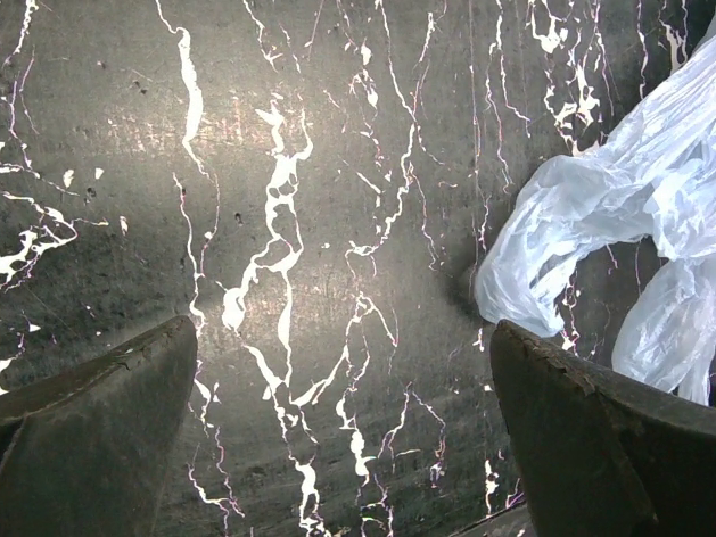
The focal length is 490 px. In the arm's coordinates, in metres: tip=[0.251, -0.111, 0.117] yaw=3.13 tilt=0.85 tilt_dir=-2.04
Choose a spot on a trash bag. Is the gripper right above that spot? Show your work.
Trash bag: pixel (672, 183)
Where the gripper would land: (246, 276)
Error right in the image: about 0.237 m
Error up in the image: about 0.050 m
Image right, in the arm's axes = (cos(yaw), sin(yaw)) = (cos(3.13), sin(3.13)) = (-1.000, 0.012)
Image up, in the arm's axes = (-sin(yaw), cos(yaw)) = (-0.012, -1.000)
Move = error right * image right + error up * image up = 0.237 * (-1.000, 0.012) + 0.050 * (-0.012, -1.000) = (-0.238, -0.047) m
Target = tip + move = (0.251, -0.111) + (-0.238, -0.047) = (0.013, -0.158) m
Length of the move = sqrt((-0.238)^2 + (-0.047)^2) = 0.243 m
Lined up (within 0.02 m)? 0.243 >= 0.02, so no
